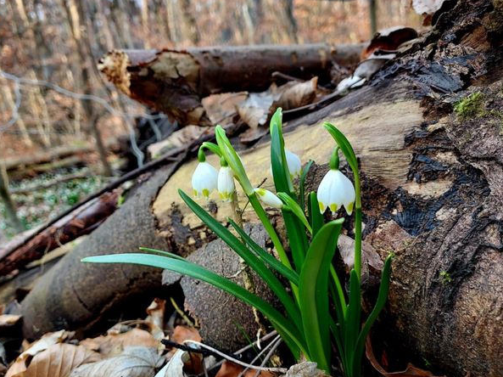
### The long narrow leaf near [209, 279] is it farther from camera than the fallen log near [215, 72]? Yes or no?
No

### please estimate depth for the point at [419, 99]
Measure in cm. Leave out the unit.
27.5

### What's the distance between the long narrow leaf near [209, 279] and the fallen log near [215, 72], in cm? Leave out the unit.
29.6

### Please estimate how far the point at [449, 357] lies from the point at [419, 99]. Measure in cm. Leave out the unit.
14.1

